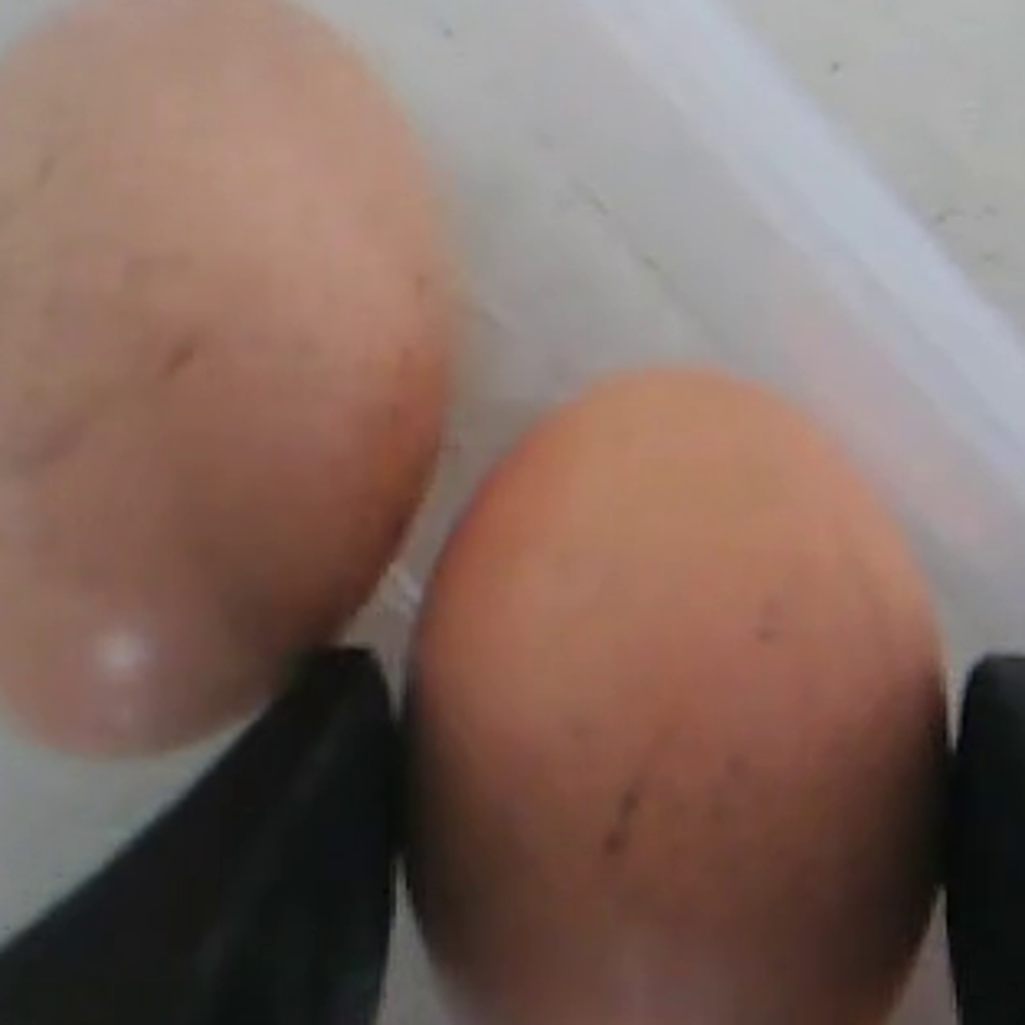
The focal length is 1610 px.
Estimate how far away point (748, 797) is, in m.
0.10
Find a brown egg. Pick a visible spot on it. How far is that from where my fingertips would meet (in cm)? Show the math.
Where the fingertips would meet: pixel (678, 771), depth ≈ 12.0 cm
Brown egg: pixel (679, 692), depth ≈ 10.3 cm
Ahead = object depth - fingertip depth = 10.3 - 12.0 = -1.7 cm
Right of the fingertips ≈ 0.0 cm
Down from the fingertips ≈ -1.0 cm
Straight-line distance = √(ahead² + right² + down²) = √((-1.7)² + 0.0² + (-1.0)²) = 2.0 cm
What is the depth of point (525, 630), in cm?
10.6
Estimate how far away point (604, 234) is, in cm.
15.8
